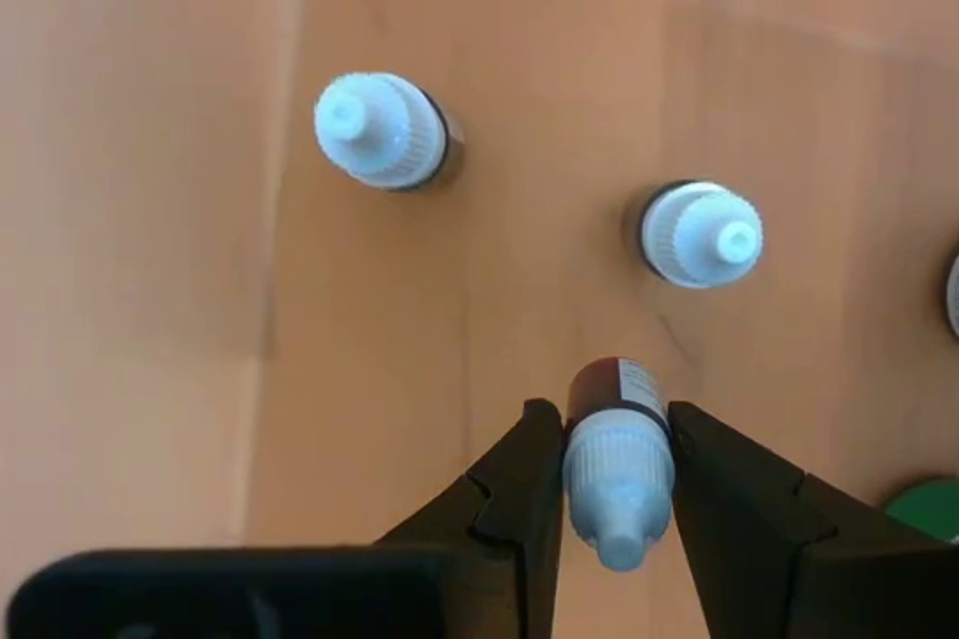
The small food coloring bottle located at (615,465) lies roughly 2.2 centimeters from the fingertips.
